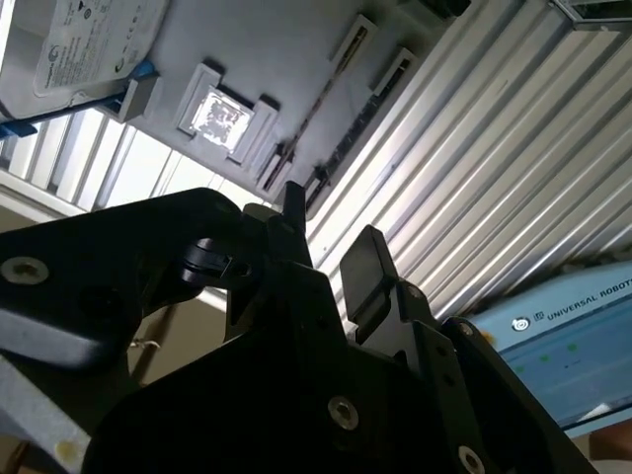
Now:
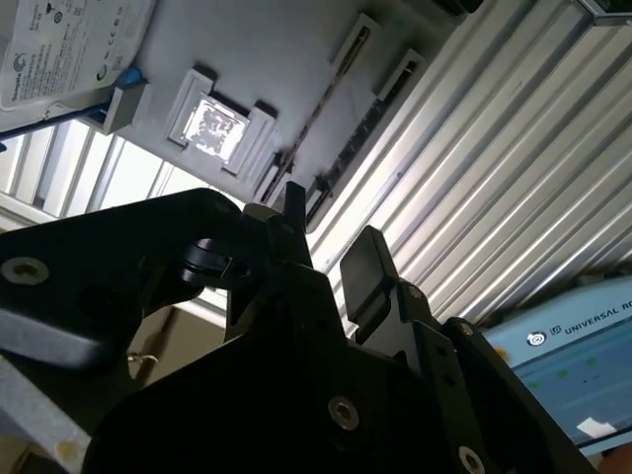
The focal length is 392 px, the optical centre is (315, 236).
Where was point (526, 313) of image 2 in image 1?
[512, 299]
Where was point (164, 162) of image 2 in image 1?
[172, 151]
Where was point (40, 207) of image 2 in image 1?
[54, 193]
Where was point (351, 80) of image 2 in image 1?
[348, 76]
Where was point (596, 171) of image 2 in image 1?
[577, 166]
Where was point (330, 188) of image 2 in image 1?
[328, 176]
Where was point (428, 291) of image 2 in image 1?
[420, 279]
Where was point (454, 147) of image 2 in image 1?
[445, 141]
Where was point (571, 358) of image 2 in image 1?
[553, 344]
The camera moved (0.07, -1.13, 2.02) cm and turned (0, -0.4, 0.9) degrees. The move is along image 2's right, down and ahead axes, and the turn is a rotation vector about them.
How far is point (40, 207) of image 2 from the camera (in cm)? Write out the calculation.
In image 1: (54, 193)
Lens distortion: small
Without the rotation = (54, 193) rotated by (0, 0.4, -0.9) degrees = (57, 197)
Parallax in x = 57 - 40 = 17 px
Pixels from centre = 57 - 315 = -258 px
Depth = (focal length × move right - pixels from centre × move ahead) / parallax = (392 × 0.07 - (-258) × 2.02) / 17 = (27.44 - (-521.16)) / 17 = 548.6 / 17 = 32.3 cm
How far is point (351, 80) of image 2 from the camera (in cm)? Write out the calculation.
In image 1: (348, 76)
Lens distortion: small
Without the rotation = (348, 76) rotated by (0, 0.4, -0.9) degrees = (348, 75)
Parallax in y = 75 - 80 = -5 px, too small to triangulate
Depth ≈ 26.6 cm
